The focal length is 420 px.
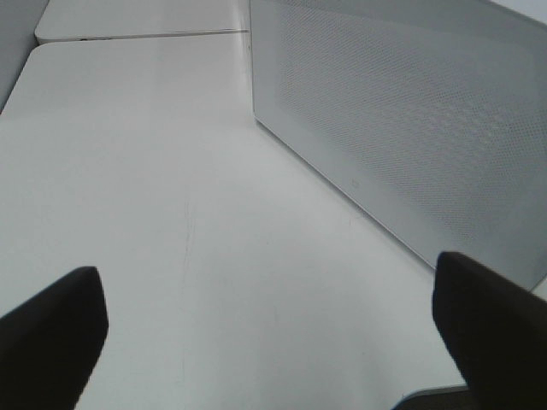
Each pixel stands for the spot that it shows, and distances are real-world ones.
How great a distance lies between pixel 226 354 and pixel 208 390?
3.1cm

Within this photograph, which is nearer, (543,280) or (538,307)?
(538,307)

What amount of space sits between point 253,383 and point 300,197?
0.204m

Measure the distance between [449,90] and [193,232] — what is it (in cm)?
28.3

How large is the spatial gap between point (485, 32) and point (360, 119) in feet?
0.473

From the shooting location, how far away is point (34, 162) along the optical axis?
52.7 cm

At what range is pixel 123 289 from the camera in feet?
1.340

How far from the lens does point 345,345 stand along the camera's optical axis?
368mm

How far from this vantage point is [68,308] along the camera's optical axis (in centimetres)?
10.0

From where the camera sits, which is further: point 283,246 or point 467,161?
point 283,246

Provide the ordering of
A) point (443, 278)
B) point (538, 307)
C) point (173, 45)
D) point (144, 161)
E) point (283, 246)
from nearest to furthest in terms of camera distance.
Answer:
1. point (538, 307)
2. point (443, 278)
3. point (283, 246)
4. point (144, 161)
5. point (173, 45)

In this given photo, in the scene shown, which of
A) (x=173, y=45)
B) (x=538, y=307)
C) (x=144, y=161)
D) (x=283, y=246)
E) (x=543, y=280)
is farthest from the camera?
(x=173, y=45)

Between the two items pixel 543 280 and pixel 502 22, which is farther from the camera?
pixel 543 280

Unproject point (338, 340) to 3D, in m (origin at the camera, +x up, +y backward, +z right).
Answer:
(-0.135, -0.371, 0.058)

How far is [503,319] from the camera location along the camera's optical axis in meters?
0.090

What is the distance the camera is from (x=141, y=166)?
517 mm

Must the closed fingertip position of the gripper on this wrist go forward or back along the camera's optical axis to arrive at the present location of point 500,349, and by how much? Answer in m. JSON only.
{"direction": "back", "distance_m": 0.029}

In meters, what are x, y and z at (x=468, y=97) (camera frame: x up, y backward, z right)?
(0.061, -0.291, 0.135)

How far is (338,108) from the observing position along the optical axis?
412mm

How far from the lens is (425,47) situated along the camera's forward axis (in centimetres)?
30.1

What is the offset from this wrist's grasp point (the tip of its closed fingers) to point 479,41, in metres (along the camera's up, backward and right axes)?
(0.122, -0.146, 0.130)

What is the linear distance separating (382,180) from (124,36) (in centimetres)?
53.7

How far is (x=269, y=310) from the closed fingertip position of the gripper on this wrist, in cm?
28.3

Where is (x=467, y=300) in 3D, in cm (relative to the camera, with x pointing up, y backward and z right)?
(-2.8, -10.3, 4.8)

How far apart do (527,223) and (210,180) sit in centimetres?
32.4

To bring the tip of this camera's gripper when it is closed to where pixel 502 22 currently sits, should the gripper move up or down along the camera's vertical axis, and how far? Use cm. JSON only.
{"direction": "up", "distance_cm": 12.8}

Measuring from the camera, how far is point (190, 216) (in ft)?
1.524
